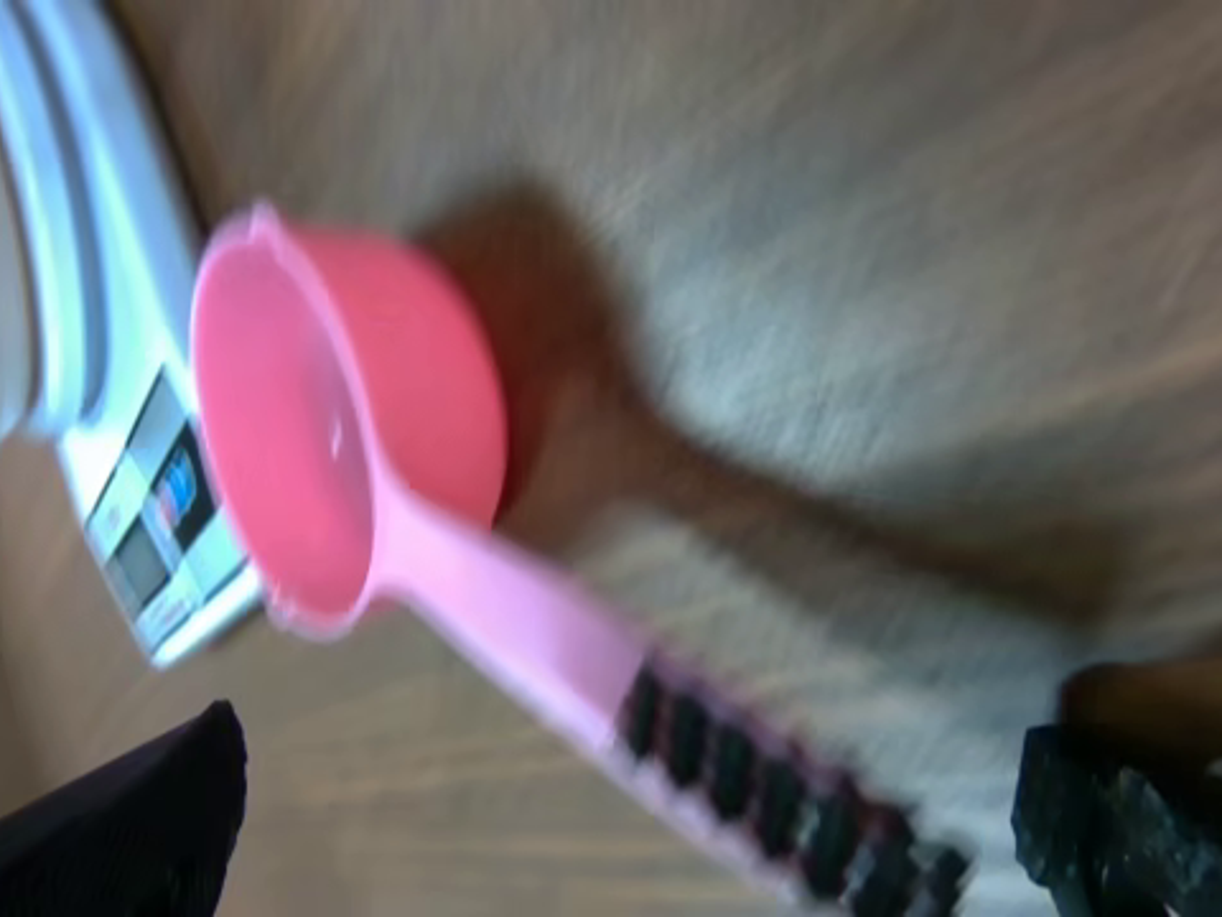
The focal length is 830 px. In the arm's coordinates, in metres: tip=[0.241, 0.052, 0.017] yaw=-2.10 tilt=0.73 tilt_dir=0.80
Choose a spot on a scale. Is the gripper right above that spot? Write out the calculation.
Scale: at (108, 220)
Where the gripper would land: (662, 747)
Gap right in the image ~ -0.203 m
Gap up in the image ~ 0.061 m
Image right, in the arm's axes = (cos(yaw), sin(yaw)) = (cos(-2.10), sin(-2.10)) = (-0.505, -0.863)
Image up, in the arm's axes = (-sin(yaw), cos(yaw)) = (0.863, -0.505)
Move = gap right * image right + gap up * image up = -0.203 * (-0.505, -0.863) + 0.061 * (0.863, -0.505) = (0.155, 0.144) m
New position = tip + move = (0.241, 0.052) + (0.155, 0.144) = (0.396, 0.196) m
Distance to move = sqrt(0.155**2 + 0.144**2) = 0.212 m
Lined up (within 0.02 m)? 0.212 >= 0.02, so no
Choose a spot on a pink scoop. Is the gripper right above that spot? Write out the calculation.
Pink scoop: at (413, 444)
Where the gripper would land: (662, 747)
Gap right in the image ~ -0.055 m
Gap up in the image ~ 0.025 m
Image right, in the arm's axes = (cos(yaw), sin(yaw)) = (cos(-2.10), sin(-2.10)) = (-0.505, -0.863)
Image up, in the arm's axes = (-sin(yaw), cos(yaw)) = (0.863, -0.505)
Move = gap right * image right + gap up * image up = -0.055 * (-0.505, -0.863) + 0.025 * (0.863, -0.505) = (0.049, 0.035) m
New position = tip + move = (0.241, 0.052) + (0.049, 0.035) = (0.290, 0.087) m
Distance to move = sqrt(0.049**2 + 0.035**2) = 0.060 m
Lined up (within 0.02 m)? 0.060 >= 0.02, so no
